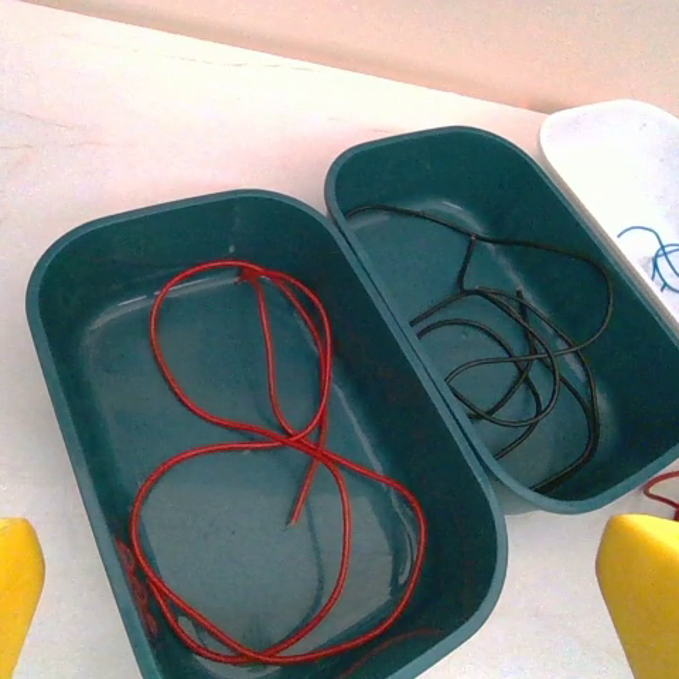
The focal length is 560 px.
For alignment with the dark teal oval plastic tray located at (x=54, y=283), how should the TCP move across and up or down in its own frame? Left by 5.0 inches, down by 0.8 inches
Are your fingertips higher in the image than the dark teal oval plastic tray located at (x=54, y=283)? No
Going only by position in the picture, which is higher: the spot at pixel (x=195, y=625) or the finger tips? The finger tips
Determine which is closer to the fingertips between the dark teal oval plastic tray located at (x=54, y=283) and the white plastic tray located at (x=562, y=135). The dark teal oval plastic tray
